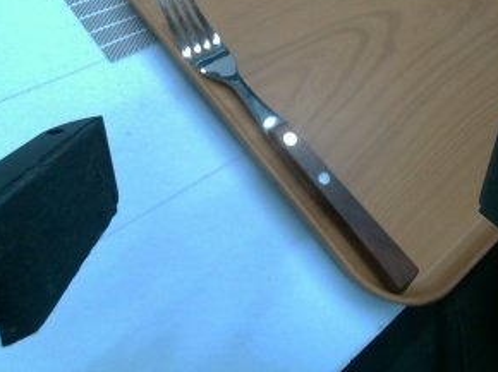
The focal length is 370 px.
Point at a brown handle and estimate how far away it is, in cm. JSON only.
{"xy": [392, 264], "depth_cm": 17.7}
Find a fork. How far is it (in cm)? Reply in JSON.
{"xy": [205, 52], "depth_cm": 21.5}
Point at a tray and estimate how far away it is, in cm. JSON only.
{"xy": [397, 52], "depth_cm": 24.2}
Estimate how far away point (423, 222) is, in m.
0.192
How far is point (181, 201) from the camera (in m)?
0.180
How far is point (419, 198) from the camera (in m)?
0.198
